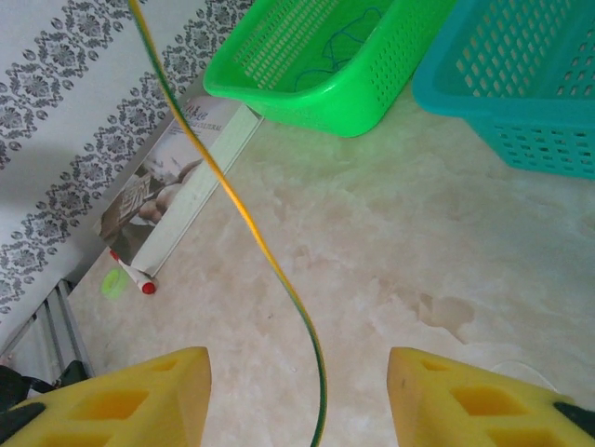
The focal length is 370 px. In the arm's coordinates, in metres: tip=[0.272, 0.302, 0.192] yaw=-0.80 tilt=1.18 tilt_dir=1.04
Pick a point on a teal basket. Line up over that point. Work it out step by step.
Teal basket: pixel (507, 65)
Where the gripper would land: (465, 443)
Offset right in the picture ≈ 0.106 m
Offset up in the picture ≈ 0.236 m
Picture right, in the arm's axes = (cos(yaw), sin(yaw)) = (cos(-0.80), sin(-0.80)) = (0.697, -0.717)
Picture up, in the arm's axes = (-sin(yaw), cos(yaw)) = (0.717, 0.697)
Move = offset right * picture right + offset up * picture up = 0.106 * (0.697, -0.717) + 0.236 * (0.717, 0.697) = (0.243, 0.088) m
New position = tip + move = (0.272, 0.302) + (0.243, 0.088) = (0.515, 0.390) m
Length of the move = sqrt(0.243^2 + 0.088^2) = 0.258 m
Already lined up (within 0.02 m)? 0.258 >= 0.02, so no
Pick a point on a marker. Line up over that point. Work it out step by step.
Marker: pixel (141, 279)
Where the gripper would land: (465, 443)
Offset right in the picture ≈ -0.336 m
Offset up in the picture ≈ 0.199 m
Picture right, in the arm's axes = (cos(yaw), sin(yaw)) = (cos(-0.80), sin(-0.80)) = (0.697, -0.717)
Picture up, in the arm's axes = (-sin(yaw), cos(yaw)) = (0.717, 0.697)
Move = offset right * picture right + offset up * picture up = -0.336 * (0.697, -0.717) + 0.199 * (0.717, 0.697) = (-0.092, 0.380) m
New position = tip + move = (0.272, 0.302) + (-0.092, 0.380) = (0.180, 0.682) m
Length of the move = sqrt((-0.092)^2 + 0.380^2) = 0.391 m
Already lined up (within 0.02 m)? 0.391 >= 0.02, so no
